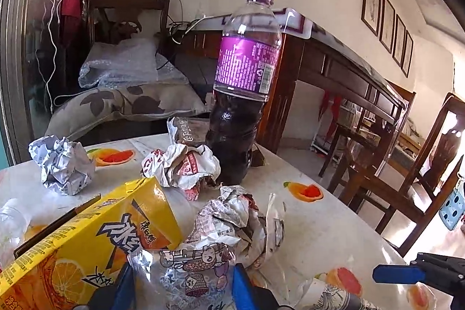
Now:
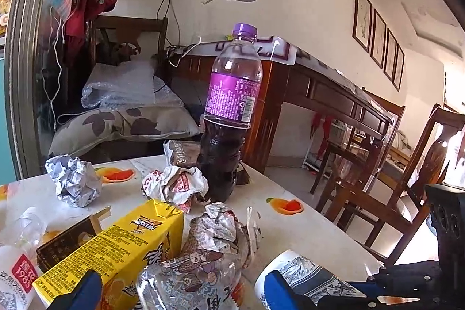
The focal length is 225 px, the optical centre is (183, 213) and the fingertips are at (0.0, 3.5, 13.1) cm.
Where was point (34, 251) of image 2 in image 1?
[9, 254]
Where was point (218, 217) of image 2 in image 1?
[229, 199]
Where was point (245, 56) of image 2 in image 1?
[261, 18]
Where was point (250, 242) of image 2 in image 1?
[267, 235]
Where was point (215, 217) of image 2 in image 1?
[224, 198]
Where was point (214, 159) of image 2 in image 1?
[227, 137]
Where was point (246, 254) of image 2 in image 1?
[260, 251]
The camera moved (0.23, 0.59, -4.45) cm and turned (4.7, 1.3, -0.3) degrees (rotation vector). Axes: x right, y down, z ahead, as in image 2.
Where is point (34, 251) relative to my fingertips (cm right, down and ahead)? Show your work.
Same point in image 1: (9, 254)
Lens distortion: too large to triangulate
Depth by eye ≈ 18.0 cm
Right of the camera ≈ -14.5 cm
Down from the camera ≈ 3.7 cm
From the fingertips = (right, down, depth) − fingertips = (-14.5, 3.7, 18.0) − (0.0, 3.5, 13.1) = (-14.5, 0.2, 4.9) cm
If I closed now, would that point be between the fingertips? no
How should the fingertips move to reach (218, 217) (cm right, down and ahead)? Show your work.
Same point in image 1: (229, 199)
Lens distortion: small
Corrected for the turn = (229, 199) rotated by (-4.7, -1.3, 0.3) degrees = (224, 218)
Disparity in x = 224 − 218 = 6 px, too small to triangulate
Depth by eye ≈ 19.7 cm
Right of the camera = (x − centre x) × depth ÷ focal length = (218 − 183) × 19.7 ÷ 225 = 3.1 cm
Down from the camera = (y − centre y) × depth ÷ focal length = (217 − 213) × 19.7 ÷ 225 = 0.4 cm
From the fingertips = (right, down, depth) − fingertips = (3.1, 0.4, 19.7) − (0.0, 3.5, 13.1) = (3.1, -3.1, 6.6) cm
If I closed now, would that point be between the fingertips? no
